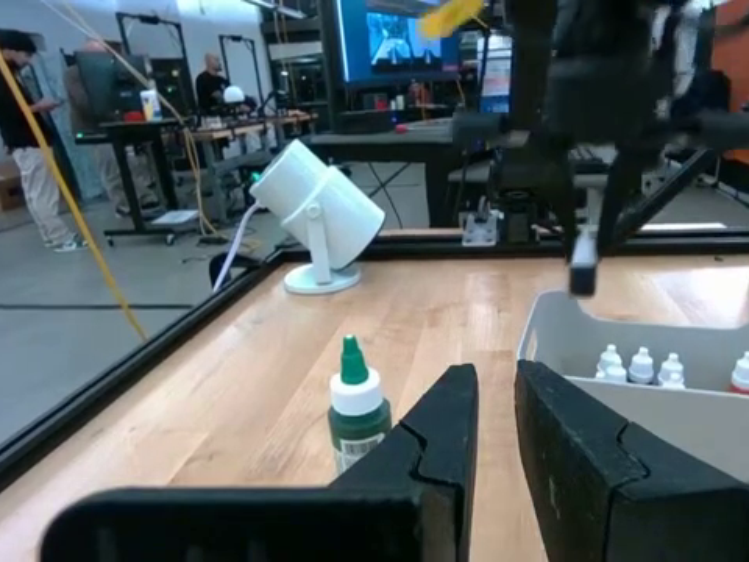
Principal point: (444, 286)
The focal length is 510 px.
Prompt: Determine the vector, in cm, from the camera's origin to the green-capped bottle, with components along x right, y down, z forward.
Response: -4.3, 6.4, 26.7

